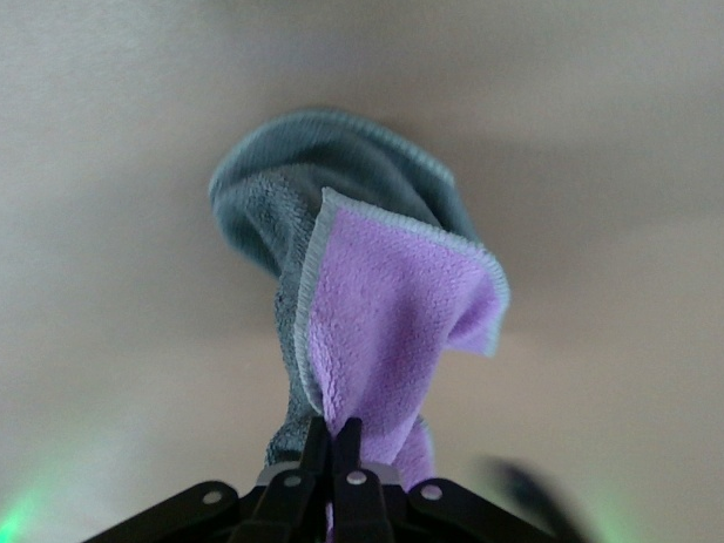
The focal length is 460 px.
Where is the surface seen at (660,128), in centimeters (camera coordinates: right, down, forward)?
(12.7, -6.1, 19.1)

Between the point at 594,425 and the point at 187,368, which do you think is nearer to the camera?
the point at 594,425

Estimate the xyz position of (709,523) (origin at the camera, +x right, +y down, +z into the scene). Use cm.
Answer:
(29.6, 21.5, 38.1)

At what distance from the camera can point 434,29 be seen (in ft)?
0.593

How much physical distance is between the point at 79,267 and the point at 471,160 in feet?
0.851

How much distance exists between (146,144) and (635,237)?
0.254m

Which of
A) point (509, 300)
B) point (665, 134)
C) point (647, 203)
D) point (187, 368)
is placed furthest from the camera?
point (187, 368)

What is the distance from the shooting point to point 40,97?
228mm

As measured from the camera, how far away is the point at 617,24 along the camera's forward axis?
17.0 centimetres

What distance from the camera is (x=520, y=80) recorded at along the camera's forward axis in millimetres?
188

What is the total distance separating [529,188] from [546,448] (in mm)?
233

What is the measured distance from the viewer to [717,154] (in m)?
0.194

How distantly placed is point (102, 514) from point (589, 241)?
652 millimetres

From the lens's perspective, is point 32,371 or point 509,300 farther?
point 32,371

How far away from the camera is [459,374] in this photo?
31.1 centimetres

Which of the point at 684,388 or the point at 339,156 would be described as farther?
the point at 684,388

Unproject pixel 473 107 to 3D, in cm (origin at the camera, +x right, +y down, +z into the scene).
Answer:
(4.9, -7.2, 19.8)

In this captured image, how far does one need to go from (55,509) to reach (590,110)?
29.13 inches

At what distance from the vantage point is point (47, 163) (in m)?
0.253

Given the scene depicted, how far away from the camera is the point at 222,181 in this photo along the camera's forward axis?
23.5 cm

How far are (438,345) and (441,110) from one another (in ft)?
0.338

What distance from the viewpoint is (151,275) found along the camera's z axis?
294 mm

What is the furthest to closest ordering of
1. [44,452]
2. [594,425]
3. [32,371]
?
[44,452] → [32,371] → [594,425]
